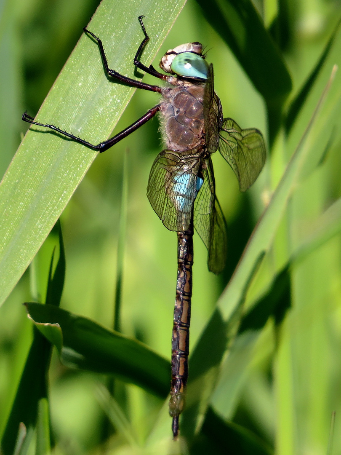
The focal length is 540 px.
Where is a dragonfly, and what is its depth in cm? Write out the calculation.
Pixel: (185, 175)
Edges: (175, 436), (181, 44)
Size in pixels = sqrt((181 - 175)^2 + (436 - 44)^2) = 392 px
True size ≈ 7.9 cm
Distance = focal length * true size / size in pixels = 540 * 7.9 / 392 = 10.9 cm
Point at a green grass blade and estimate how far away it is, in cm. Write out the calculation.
Pixel: (241, 278)
Edges: (186, 431), (334, 71)
Size in pixels = sqrt((334 - 186)^2 + (431 - 71)^2) = 389 px
True size ≈ 6.7 cm
Distance = focal length * true size / size in pixels = 540 * 6.7 / 389 = 9.3 cm
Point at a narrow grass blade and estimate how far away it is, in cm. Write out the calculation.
Pixel: (121, 244)
Edges: (117, 330), (126, 151)
Size in pixels = sqrt((126 - 117)^2 + (330 - 151)^2) = 179 px
True size ≈ 3.2 cm
Distance = focal length * true size / size in pixels = 540 * 3.2 / 179 = 9.7 cm
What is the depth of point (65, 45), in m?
0.135
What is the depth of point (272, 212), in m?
0.094
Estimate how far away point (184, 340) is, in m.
0.103
